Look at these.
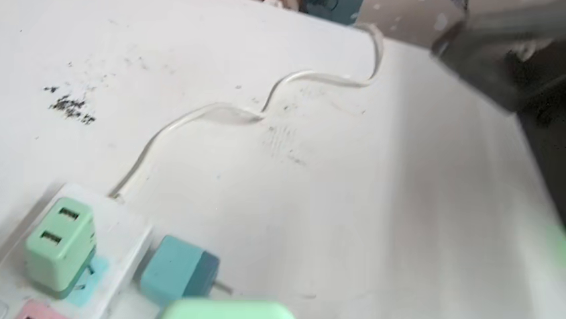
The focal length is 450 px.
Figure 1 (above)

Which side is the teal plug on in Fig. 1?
left
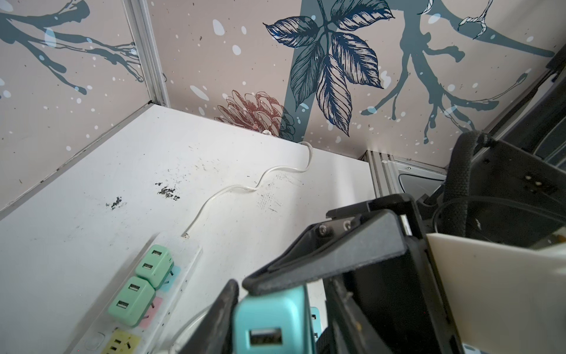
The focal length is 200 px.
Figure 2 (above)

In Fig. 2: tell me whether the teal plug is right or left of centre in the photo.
left
